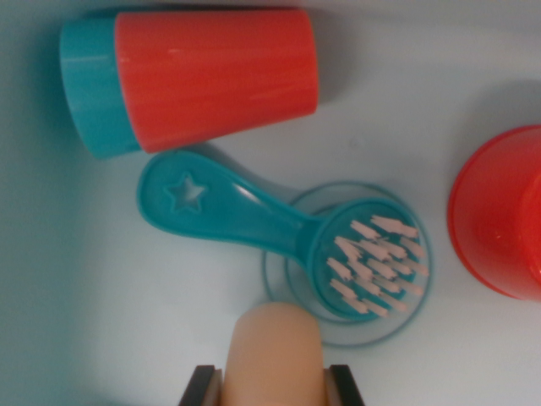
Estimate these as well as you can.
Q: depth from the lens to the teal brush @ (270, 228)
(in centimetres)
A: Estimated at 17.2 cm.
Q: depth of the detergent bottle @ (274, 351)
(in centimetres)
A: Estimated at 14.1 cm.
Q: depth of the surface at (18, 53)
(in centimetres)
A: Estimated at 13.6 cm.
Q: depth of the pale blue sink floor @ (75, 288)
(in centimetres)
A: Estimated at 17.6 cm.
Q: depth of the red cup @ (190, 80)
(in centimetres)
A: Estimated at 14.3 cm.
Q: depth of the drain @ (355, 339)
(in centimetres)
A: Estimated at 18.3 cm.
